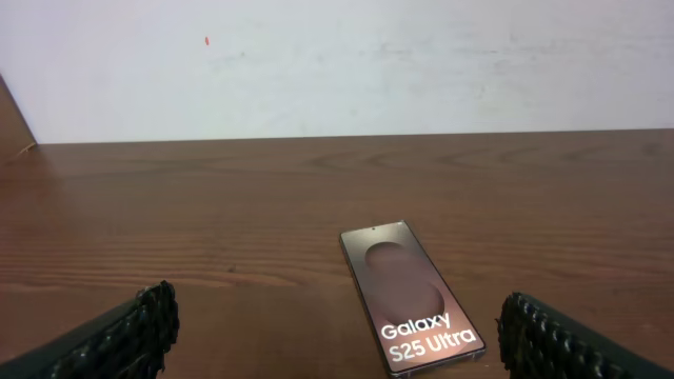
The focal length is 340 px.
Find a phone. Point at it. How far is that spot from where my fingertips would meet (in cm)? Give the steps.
Where the fingertips would meet: pixel (336, 310), depth: about 9.5 cm
Phone: pixel (414, 310), depth: about 27.3 cm
Forward = object depth - fingertip depth = 27.3 - 9.5 = 17.8 cm
Right of the fingertips: about 6.1 cm
Down from the fingertips: about 6.3 cm
Straight-line distance = sqrt(forward^2 + right^2 + down^2) = sqrt(17.8^2 + 6.1^2 + 6.3^2) = 19.8 cm
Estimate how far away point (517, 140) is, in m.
0.561
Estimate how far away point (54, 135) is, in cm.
57.6
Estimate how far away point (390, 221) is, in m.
0.387
